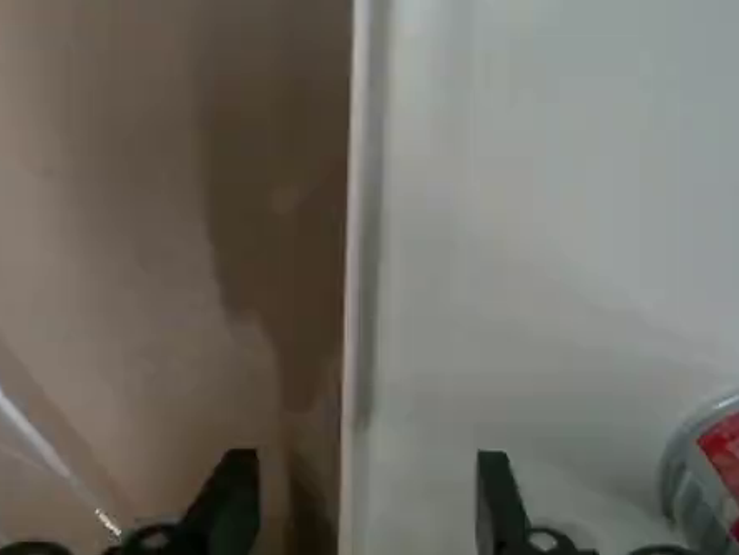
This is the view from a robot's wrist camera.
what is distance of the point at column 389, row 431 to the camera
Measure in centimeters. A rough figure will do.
Approximately 18 centimeters.

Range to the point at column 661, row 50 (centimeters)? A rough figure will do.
The depth is 14 centimeters.

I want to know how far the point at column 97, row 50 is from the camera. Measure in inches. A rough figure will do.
Around 6 inches.

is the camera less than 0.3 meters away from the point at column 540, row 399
Yes.

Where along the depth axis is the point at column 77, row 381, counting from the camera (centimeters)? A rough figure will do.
The depth is 18 centimeters.

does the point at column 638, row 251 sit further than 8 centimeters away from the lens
Yes.

